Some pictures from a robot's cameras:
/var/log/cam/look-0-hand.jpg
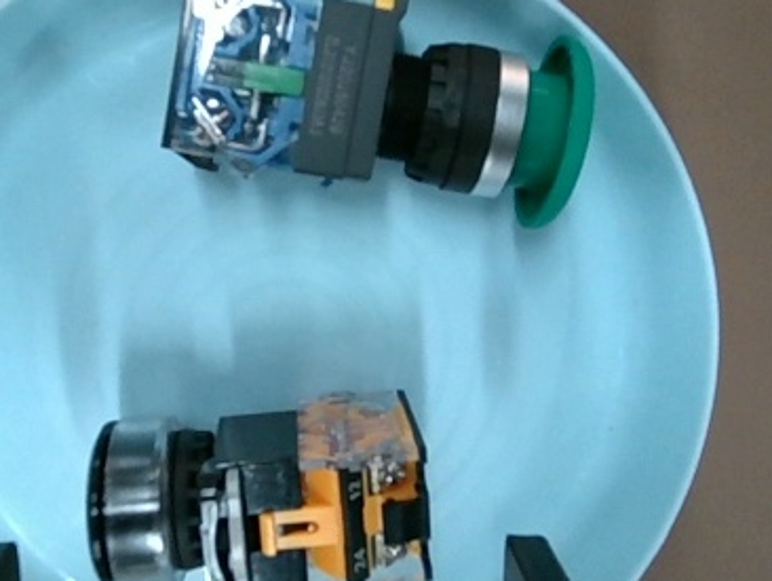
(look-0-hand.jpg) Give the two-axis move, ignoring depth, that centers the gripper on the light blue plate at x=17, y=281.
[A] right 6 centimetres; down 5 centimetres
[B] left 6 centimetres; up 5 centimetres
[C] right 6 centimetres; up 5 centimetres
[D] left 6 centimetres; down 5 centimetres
B
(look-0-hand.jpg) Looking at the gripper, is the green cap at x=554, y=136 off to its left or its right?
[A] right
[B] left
A
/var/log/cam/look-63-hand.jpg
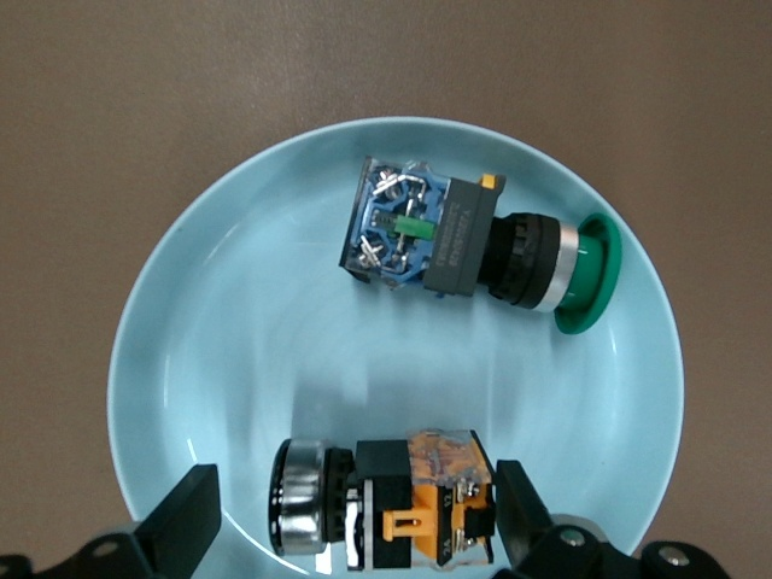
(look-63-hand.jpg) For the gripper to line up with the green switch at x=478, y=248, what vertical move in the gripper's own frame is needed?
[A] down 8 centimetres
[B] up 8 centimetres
B
